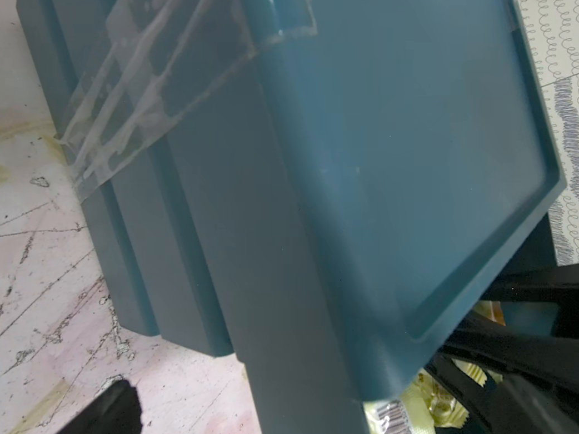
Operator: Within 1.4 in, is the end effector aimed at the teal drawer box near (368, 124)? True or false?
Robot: false
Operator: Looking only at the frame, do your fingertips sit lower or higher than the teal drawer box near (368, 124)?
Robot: lower
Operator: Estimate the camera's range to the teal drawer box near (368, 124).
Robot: about 4.1 in
